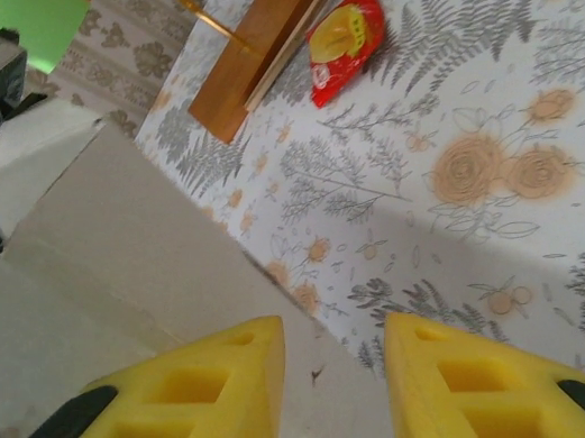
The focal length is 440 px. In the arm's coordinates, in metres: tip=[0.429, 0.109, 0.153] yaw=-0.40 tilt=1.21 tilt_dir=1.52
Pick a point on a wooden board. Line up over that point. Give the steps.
Wooden board: at (253, 49)
Where the gripper would land: (558, 403)
Gap right in the image ≈ -0.209 m
Gap up in the image ≈ 0.373 m
Image right, in the arm's axes = (cos(yaw), sin(yaw)) = (cos(-0.40), sin(-0.40)) = (0.921, -0.389)
Image up, in the arm's axes = (-sin(yaw), cos(yaw)) = (0.389, 0.921)
Move = gap right × image right + gap up × image up = -0.209 × (0.921, -0.389) + 0.373 × (0.389, 0.921) = (-0.047, 0.425) m
New position = tip + move = (0.429, 0.109) + (-0.047, 0.425) = (0.382, 0.534) m
Length of the move = √((-0.047)² + 0.425²) = 0.428 m
Already lined up (within 0.02 m)? 0.428 ≥ 0.02, so no
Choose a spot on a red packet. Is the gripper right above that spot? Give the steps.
Red packet: at (343, 49)
Where the gripper would land: (558, 403)
Gap right in the image ≈ -0.086 m
Gap up in the image ≈ 0.274 m
Image right, in the arm's axes = (cos(yaw), sin(yaw)) = (cos(-0.40), sin(-0.40)) = (0.921, -0.389)
Image up, in the arm's axes = (-sin(yaw), cos(yaw)) = (0.389, 0.921)
Move = gap right × image right + gap up × image up = -0.086 × (0.921, -0.389) + 0.274 × (0.389, 0.921) = (0.027, 0.286) m
New position = tip + move = (0.429, 0.109) + (0.027, 0.286) = (0.456, 0.395) m
Length of the move = √(0.027² + 0.286²) = 0.287 m
Lined up (within 0.02 m)? 0.287 ≥ 0.02, so no
